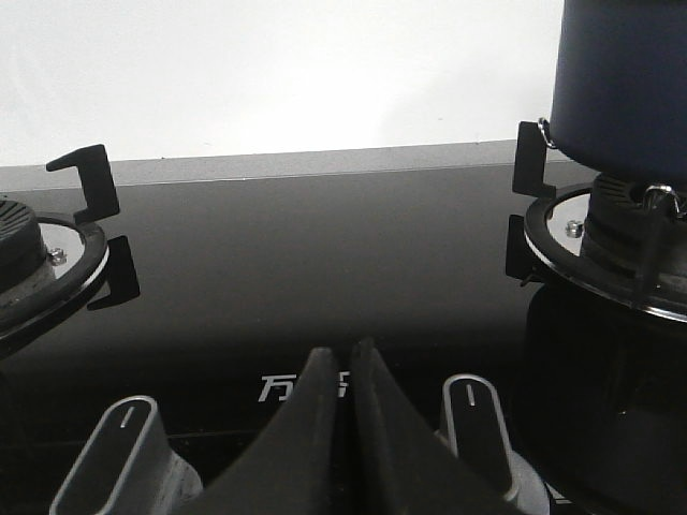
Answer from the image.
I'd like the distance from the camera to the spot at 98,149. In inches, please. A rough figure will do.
14
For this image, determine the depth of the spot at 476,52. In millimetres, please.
508
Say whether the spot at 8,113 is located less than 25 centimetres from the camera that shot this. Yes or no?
no
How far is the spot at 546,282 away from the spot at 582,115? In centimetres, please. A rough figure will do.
9
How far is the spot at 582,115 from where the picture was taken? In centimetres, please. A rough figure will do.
26
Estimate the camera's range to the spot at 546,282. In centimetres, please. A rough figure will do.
29
